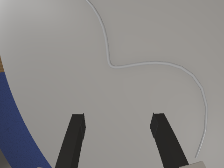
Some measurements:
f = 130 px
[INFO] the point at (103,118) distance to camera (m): 0.208
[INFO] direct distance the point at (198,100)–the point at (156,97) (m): 0.062
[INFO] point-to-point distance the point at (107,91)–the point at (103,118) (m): 0.046
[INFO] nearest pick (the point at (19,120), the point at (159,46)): point at (159,46)
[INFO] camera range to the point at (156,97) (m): 0.176
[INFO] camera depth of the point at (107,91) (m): 0.199
